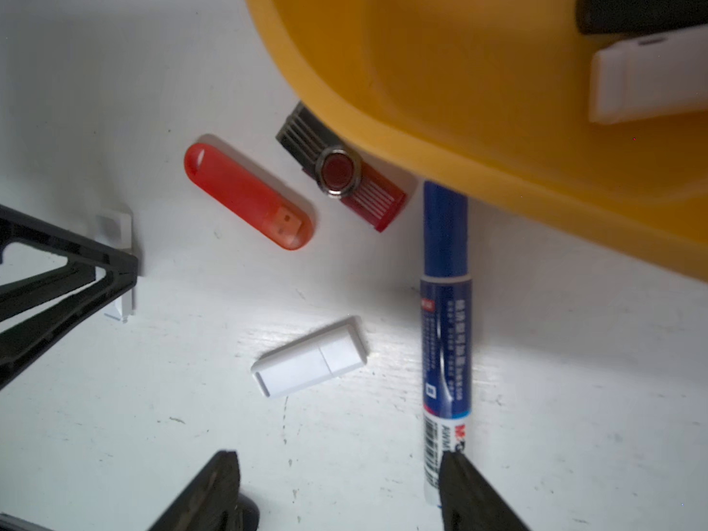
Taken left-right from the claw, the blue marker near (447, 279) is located 43 mm to the right.
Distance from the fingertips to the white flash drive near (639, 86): 143 mm.
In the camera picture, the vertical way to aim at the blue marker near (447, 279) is up.
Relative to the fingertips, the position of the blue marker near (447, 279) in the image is higher.
